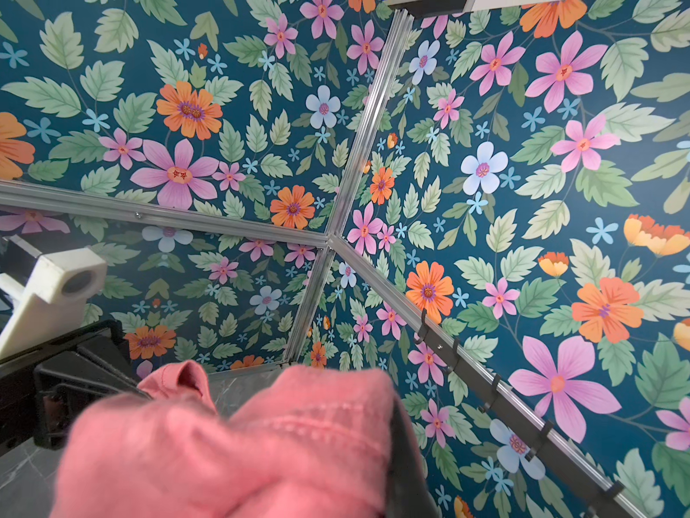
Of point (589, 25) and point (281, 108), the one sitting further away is point (281, 108).
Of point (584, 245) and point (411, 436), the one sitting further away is point (584, 245).
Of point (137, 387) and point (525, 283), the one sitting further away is point (525, 283).
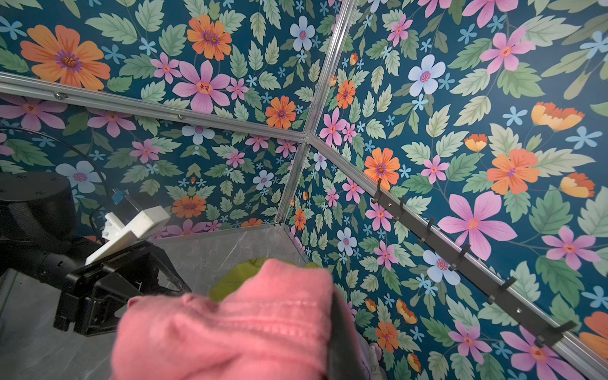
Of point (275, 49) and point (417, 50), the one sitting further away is point (275, 49).
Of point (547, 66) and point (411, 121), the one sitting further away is point (411, 121).
